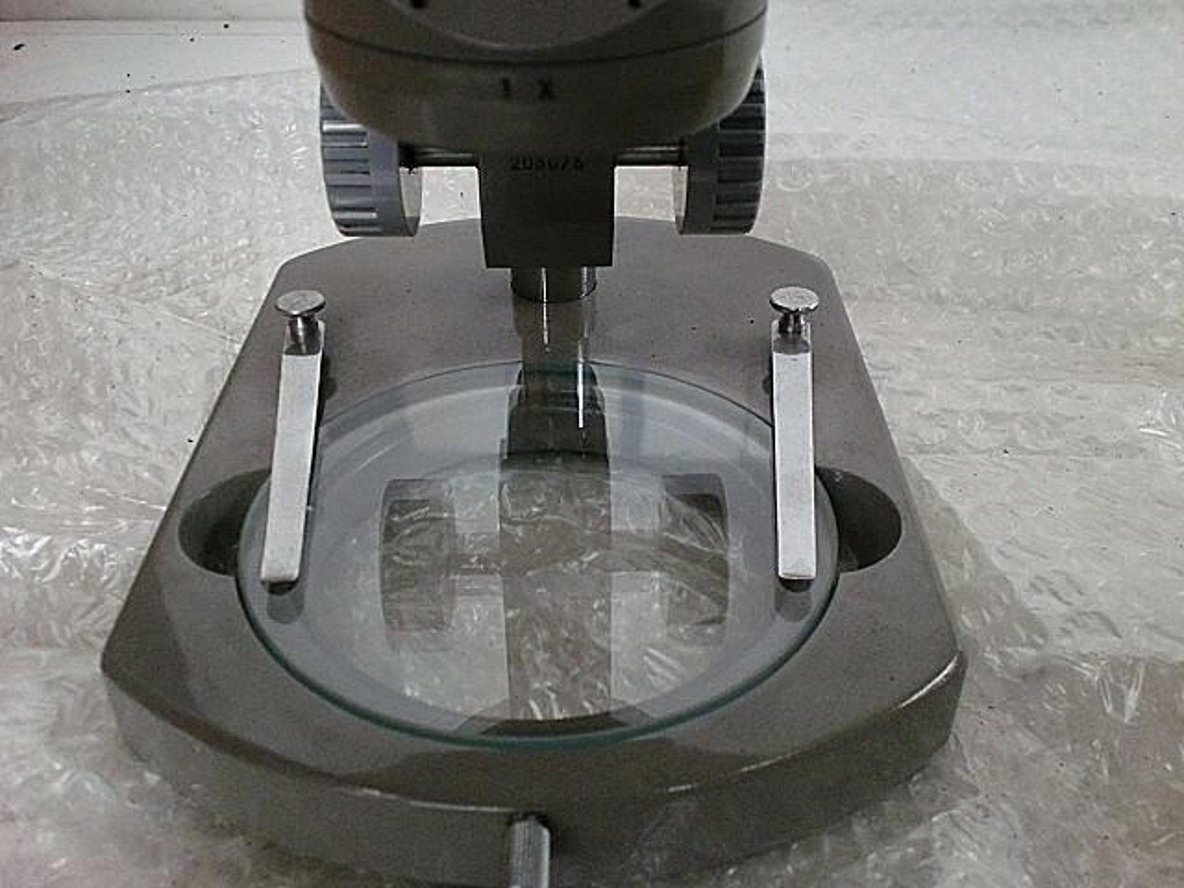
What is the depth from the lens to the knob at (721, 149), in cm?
22.9
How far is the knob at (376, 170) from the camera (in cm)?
22.8
